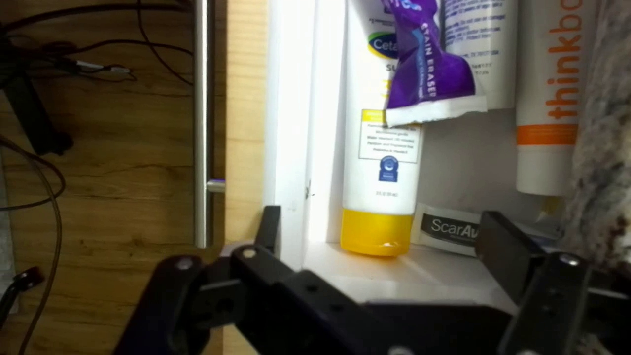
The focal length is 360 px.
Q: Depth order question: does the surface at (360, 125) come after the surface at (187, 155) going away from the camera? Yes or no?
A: No.
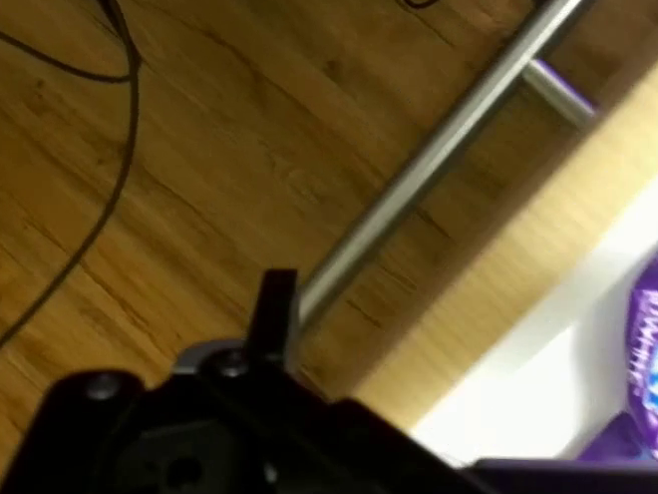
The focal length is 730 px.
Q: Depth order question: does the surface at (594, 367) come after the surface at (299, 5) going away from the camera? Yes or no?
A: No.
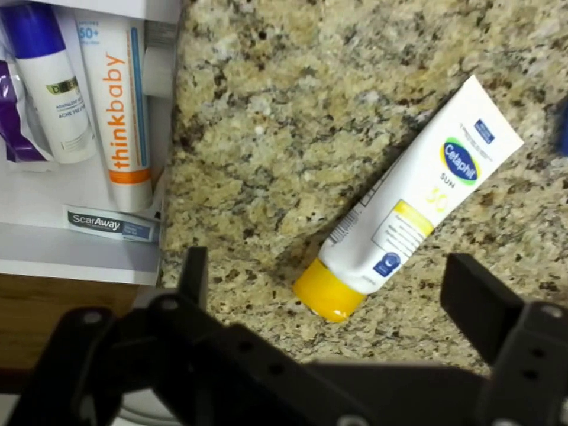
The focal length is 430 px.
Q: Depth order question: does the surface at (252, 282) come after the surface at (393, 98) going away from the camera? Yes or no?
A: Yes.
